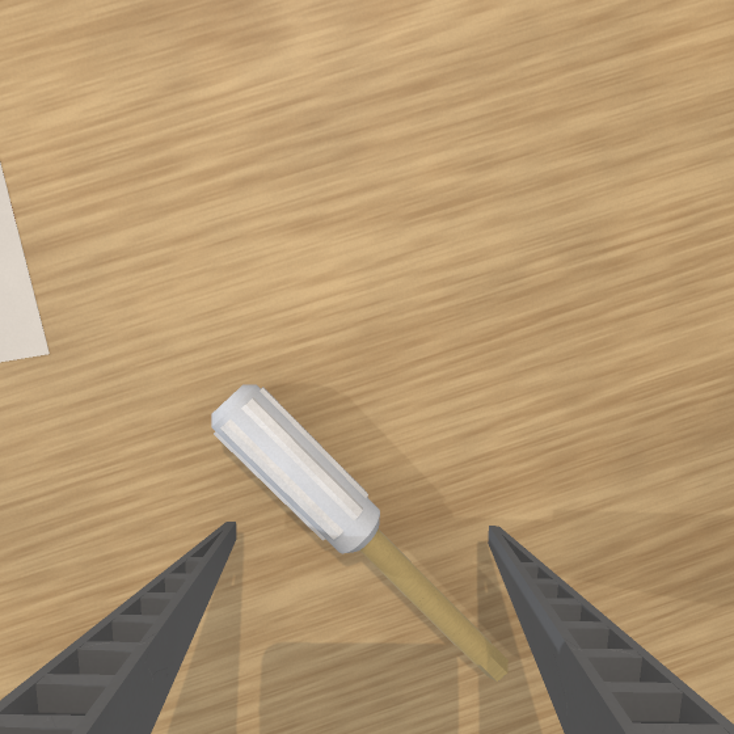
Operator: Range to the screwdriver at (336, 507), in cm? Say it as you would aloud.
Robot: sixteen centimetres
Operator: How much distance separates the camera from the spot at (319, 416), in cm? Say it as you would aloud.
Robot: seventeen centimetres
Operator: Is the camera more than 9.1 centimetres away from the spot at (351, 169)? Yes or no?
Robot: yes
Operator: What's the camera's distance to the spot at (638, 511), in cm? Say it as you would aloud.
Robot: nineteen centimetres
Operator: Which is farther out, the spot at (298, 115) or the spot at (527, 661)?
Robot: the spot at (527, 661)
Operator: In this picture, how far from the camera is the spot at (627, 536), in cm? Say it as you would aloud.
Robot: nineteen centimetres
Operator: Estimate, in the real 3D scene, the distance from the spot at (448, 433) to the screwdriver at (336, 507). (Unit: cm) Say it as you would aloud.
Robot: five centimetres
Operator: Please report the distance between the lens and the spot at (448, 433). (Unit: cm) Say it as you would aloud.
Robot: eighteen centimetres
